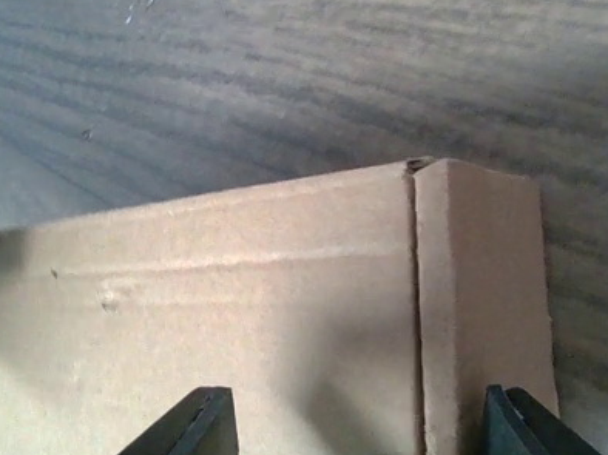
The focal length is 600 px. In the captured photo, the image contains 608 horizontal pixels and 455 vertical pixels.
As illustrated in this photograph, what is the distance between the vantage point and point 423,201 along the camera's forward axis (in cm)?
9.2

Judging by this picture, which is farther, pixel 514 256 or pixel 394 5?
pixel 394 5

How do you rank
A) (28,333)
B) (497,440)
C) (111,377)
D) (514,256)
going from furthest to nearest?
(28,333) > (111,377) > (514,256) > (497,440)

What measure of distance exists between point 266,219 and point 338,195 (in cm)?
1.7

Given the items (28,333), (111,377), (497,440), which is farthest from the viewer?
(28,333)

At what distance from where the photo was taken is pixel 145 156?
219 mm

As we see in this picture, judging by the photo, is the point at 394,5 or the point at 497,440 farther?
the point at 394,5

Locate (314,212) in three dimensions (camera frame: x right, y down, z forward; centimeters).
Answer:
(0.2, -0.3, 10.4)

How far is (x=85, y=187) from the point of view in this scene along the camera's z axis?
0.798 ft

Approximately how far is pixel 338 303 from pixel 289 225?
0.056 feet

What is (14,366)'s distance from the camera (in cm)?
17.1

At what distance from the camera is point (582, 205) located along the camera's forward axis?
0.410 ft

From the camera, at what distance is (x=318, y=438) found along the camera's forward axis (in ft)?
0.334

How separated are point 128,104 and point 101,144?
0.071 ft

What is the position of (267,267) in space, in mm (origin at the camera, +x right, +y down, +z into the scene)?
(-6, 7, 110)

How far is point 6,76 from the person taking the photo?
0.284 m

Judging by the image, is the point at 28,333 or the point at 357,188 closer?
the point at 357,188

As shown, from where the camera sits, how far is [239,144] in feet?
0.621

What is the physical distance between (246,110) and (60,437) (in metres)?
0.103

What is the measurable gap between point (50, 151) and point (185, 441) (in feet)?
0.700

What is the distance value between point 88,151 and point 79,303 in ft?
0.353

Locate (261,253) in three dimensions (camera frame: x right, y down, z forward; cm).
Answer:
(-0.8, 0.5, 11.1)

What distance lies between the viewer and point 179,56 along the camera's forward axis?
0.207 meters
